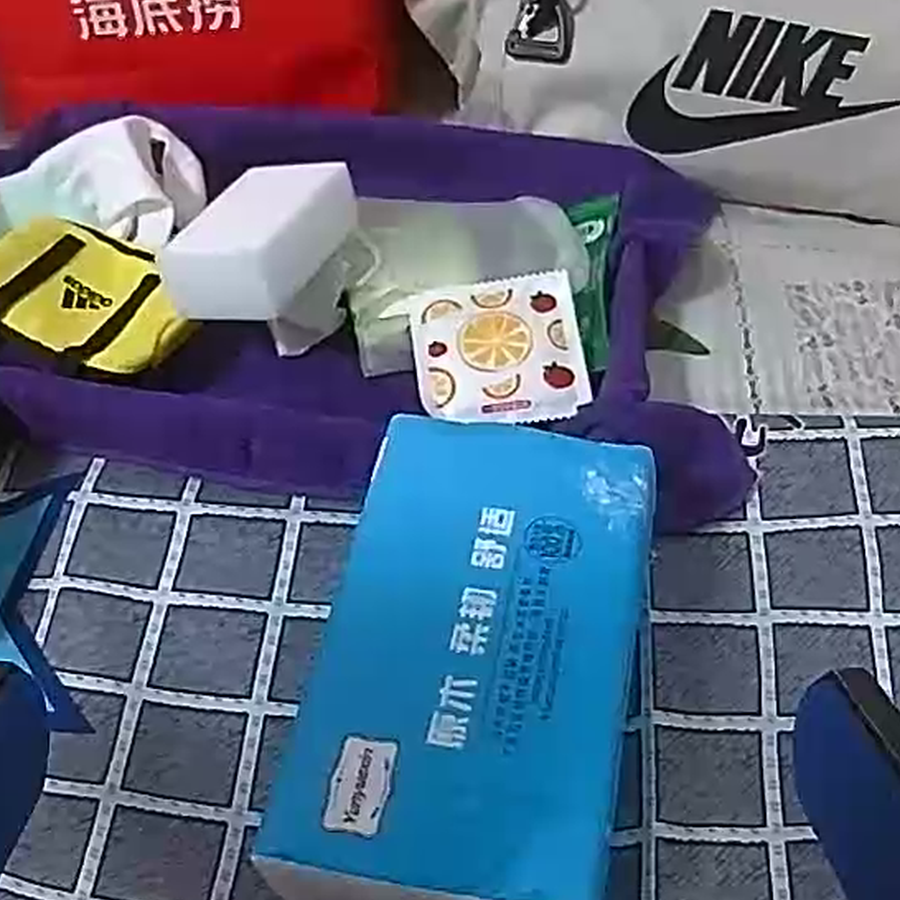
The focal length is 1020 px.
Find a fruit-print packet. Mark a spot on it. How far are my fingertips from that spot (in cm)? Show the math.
Where the fingertips would meet: pixel (430, 677), depth ~ 12.9 cm
Fruit-print packet: pixel (501, 350), depth ~ 39.0 cm
Ahead = object depth - fingertip depth = 39.0 - 12.9 = 26.1 cm
Right of the fingertips ~ 3.0 cm
Down from the fingertips ~ -5.5 cm
Straight-line distance = sqrt(ahead**2 + right**2 + down**2) = sqrt(26.1**2 + 3.0**2 + (-5.5)**2) = 26.8 cm
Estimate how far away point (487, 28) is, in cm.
49.6
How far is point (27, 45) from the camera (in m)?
0.518
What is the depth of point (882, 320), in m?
0.436
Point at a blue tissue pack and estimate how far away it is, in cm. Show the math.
Location: (485, 679)
Edge pixels: (309, 673), (635, 704)
Apparent size = sqrt((635 - 309)**2 + (704 - 673)**2) = 327 px
Actual size ~ 8.9 cm
Depth = focal length * actual size / apparent size = 1020 * 8.9 / 327 = 27.8 cm
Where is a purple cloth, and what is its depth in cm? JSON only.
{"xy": [238, 416], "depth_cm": 36.5}
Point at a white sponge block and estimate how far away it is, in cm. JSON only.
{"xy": [262, 234], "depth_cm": 38.4}
